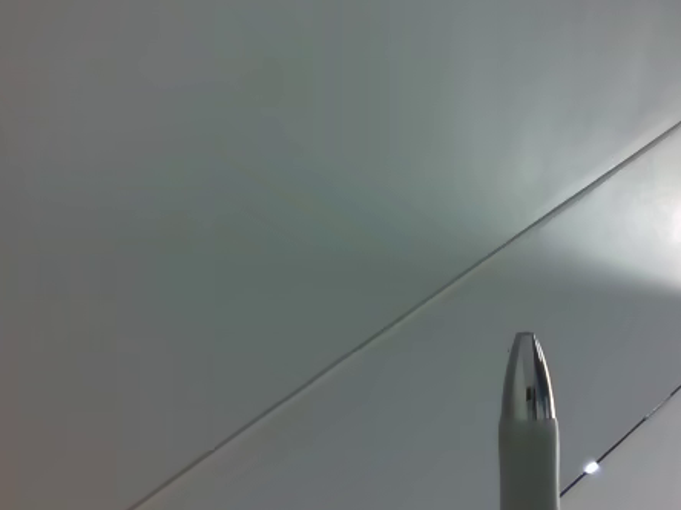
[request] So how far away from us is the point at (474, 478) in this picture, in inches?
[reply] 34.2 inches.
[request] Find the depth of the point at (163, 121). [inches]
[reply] 17.4 inches.
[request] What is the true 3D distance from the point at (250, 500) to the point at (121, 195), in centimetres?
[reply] 27.6 centimetres.
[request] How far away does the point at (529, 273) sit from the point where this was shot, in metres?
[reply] 0.769 metres.
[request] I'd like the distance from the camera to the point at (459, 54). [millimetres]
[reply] 575 millimetres.
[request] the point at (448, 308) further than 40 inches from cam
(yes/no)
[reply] No.
